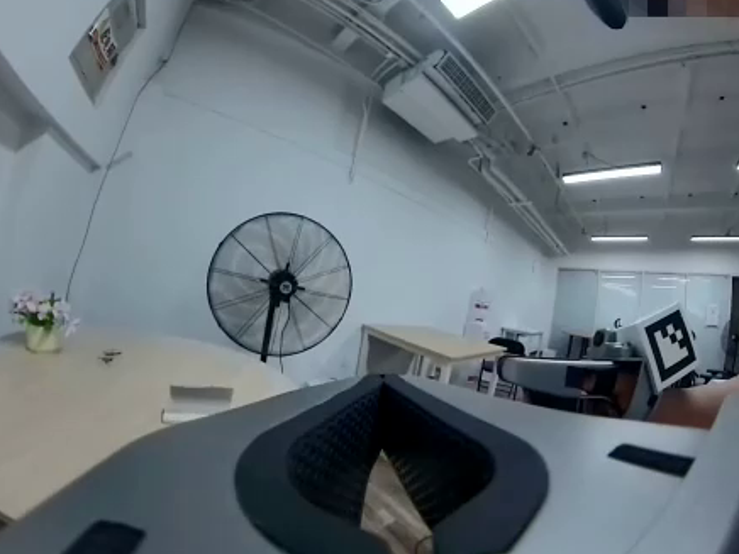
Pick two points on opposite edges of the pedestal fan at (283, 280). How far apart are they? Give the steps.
Real span ~ 80.0 cm
Edge pixels: (224, 329), (335, 237)
Span in the image = sqrt((335 - 224)**2 + (329 - 237)**2) = 144 px
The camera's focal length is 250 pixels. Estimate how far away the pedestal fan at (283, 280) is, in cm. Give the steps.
Distance = focal length * real span / span in the image = 250 * 80.0 / 144 = 138.9 cm
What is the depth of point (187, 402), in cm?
51.5
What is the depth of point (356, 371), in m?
2.422
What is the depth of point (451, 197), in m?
3.434
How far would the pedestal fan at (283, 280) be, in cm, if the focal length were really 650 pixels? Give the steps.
Distance = focal length * real span / span in the image = 650 * 80.0 / 144 = 361.1 cm
